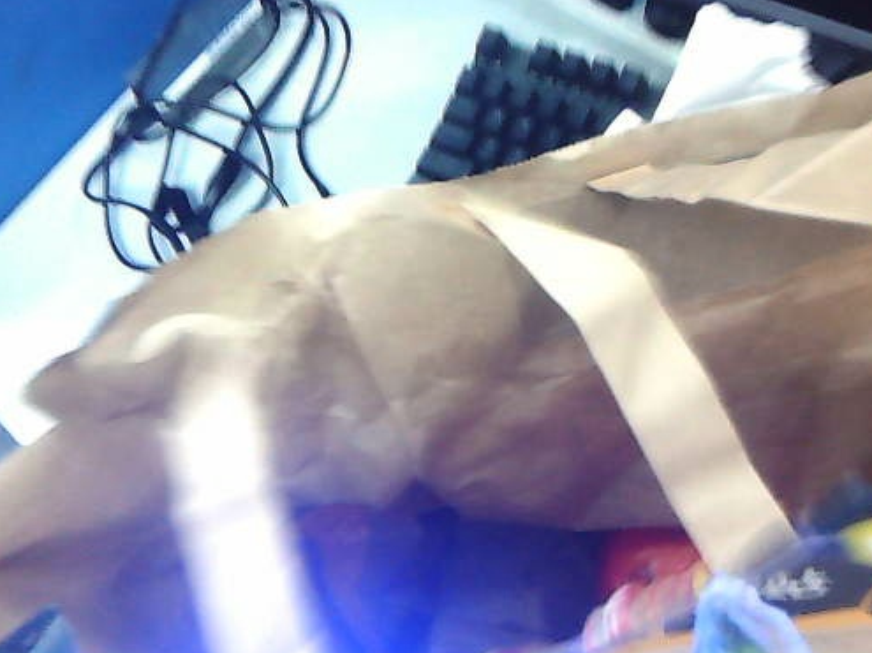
The black keyboard at [522, 102] lies to the gripper's right.
Depth-wise, along the approach, the black keyboard at [522, 102] lies in front of the fingers by 16.9 inches.
